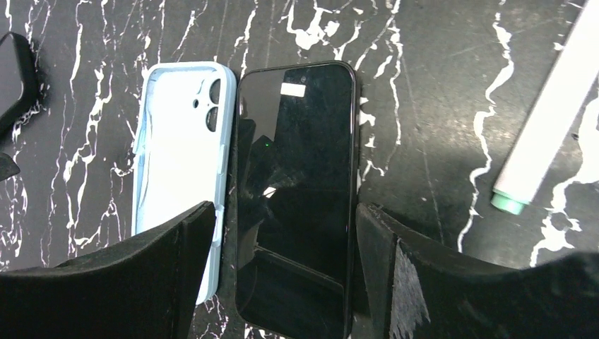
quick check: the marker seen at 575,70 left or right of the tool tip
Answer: right
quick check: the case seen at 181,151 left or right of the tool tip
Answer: left
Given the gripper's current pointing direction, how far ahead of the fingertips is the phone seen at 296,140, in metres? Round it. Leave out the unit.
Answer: 0.04
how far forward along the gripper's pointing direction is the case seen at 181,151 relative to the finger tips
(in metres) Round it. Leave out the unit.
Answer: 0.06
